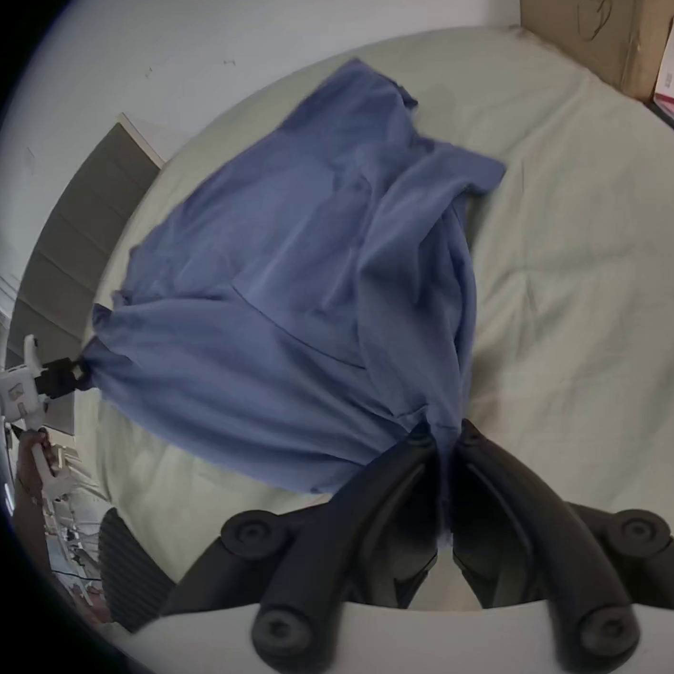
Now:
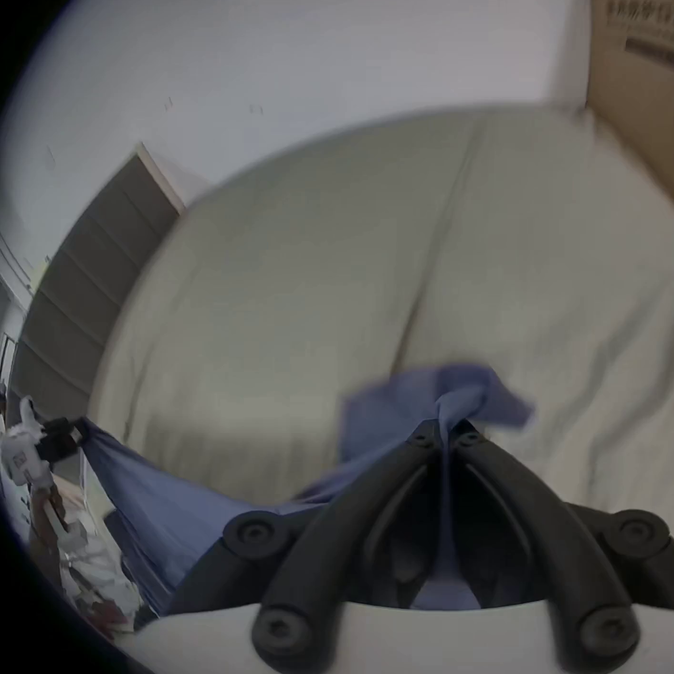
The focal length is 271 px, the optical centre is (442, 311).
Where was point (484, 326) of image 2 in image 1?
hidden
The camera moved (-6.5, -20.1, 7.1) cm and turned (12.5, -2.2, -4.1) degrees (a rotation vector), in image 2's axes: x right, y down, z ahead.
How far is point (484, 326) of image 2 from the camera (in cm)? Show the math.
In image 1: hidden, so can't triangulate
Depth by eye ~ 25.1 cm
